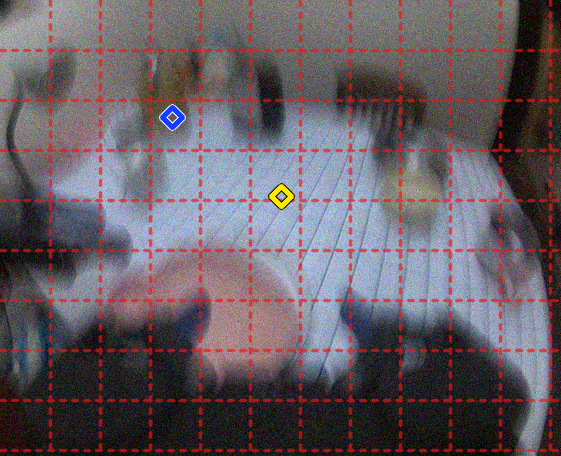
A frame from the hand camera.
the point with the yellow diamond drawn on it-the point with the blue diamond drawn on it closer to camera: point with the yellow diamond drawn on it
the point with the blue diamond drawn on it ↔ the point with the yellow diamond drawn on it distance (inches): 16.5
